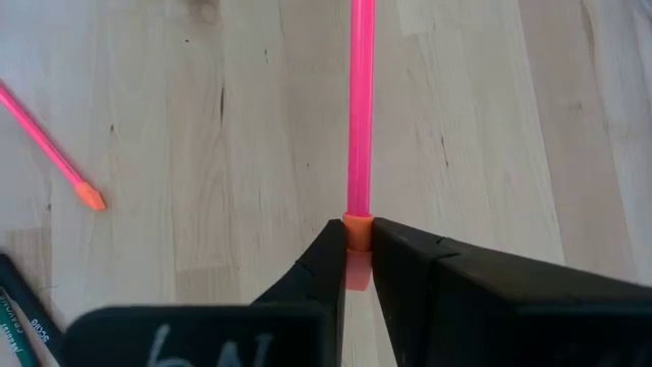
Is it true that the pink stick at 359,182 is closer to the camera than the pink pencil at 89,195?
Yes
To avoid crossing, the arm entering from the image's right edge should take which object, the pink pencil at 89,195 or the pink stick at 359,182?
The pink stick
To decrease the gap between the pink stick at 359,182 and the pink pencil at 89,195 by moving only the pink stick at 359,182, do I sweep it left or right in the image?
Left
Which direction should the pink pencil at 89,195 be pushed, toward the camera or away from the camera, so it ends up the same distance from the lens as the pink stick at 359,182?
Toward the camera
